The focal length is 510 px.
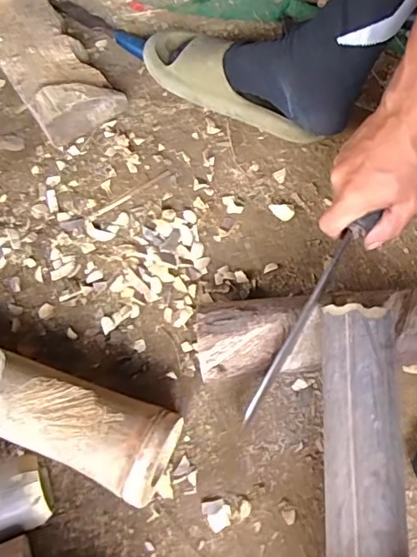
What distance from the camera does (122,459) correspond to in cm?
43.7

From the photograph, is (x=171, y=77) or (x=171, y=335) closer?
(x=171, y=335)

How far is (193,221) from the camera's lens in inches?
22.40

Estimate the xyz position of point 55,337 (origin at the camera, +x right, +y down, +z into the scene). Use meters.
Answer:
(-0.159, 0.058, 0.547)

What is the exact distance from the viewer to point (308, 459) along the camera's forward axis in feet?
1.604

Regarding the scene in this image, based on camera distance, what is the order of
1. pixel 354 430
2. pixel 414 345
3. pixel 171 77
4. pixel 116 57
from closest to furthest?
pixel 354 430 < pixel 414 345 < pixel 171 77 < pixel 116 57

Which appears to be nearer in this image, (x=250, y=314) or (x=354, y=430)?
(x=354, y=430)

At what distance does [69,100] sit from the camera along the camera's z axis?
56.8cm

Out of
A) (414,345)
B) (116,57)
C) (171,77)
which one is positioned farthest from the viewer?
(116,57)

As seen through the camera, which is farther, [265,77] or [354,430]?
[265,77]

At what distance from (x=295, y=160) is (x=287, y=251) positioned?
120 mm

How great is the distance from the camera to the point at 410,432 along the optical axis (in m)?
0.494

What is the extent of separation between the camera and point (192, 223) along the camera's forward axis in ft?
1.864

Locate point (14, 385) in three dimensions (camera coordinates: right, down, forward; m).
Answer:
(-0.169, 0.090, 0.468)

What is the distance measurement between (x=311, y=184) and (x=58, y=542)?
43.0 centimetres

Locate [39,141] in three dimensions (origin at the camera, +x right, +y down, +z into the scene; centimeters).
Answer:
(-21.2, -17.4, 62.5)

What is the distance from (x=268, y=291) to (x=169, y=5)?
0.444m

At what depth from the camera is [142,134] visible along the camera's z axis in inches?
24.53

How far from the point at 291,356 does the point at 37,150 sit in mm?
396

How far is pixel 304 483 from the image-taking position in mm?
483

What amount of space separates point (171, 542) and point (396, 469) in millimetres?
203

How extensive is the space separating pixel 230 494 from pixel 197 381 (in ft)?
0.329

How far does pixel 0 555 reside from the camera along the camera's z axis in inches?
16.88
